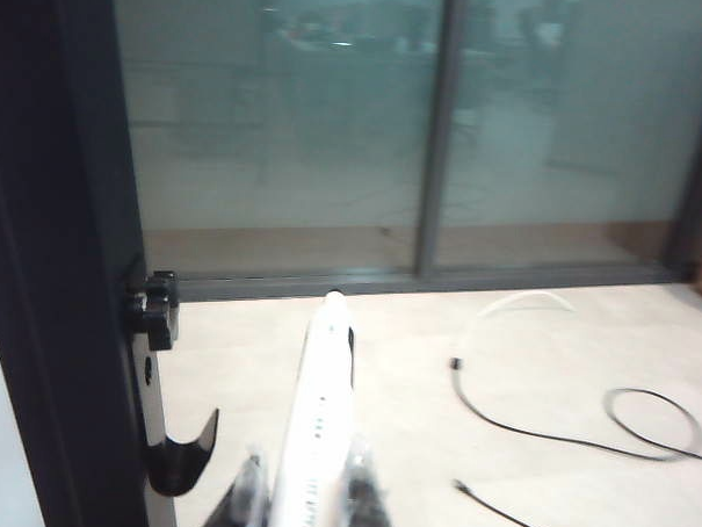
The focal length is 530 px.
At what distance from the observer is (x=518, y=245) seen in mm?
2111

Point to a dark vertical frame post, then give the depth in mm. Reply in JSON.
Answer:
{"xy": [57, 278], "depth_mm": 126}

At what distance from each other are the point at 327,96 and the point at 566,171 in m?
0.960

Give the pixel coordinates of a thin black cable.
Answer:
(555,437)

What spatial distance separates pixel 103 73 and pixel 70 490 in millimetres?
121

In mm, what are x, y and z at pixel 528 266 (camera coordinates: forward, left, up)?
(2160, -727, -12)

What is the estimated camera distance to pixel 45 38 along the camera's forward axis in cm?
10.3

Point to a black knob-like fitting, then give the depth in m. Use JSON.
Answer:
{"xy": [152, 305], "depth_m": 0.146}

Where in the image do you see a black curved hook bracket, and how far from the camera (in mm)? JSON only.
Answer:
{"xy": [183, 456], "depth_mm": 169}

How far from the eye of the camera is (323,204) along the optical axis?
73.10 inches

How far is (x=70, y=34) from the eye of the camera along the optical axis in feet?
0.342

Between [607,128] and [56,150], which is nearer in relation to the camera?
[56,150]

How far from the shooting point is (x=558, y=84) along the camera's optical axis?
5.999 feet

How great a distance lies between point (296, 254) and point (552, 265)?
1.068 meters

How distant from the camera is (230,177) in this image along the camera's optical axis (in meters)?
1.745

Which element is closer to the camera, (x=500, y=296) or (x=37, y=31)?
(x=37, y=31)

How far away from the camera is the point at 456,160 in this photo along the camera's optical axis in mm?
1879

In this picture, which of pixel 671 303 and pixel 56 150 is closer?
pixel 56 150

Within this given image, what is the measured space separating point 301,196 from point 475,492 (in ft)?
3.523

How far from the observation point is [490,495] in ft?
3.991

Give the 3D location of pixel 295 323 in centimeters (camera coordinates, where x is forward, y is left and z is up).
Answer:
(183.1, 19.3, -20.8)

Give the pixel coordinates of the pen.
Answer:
(319, 416)
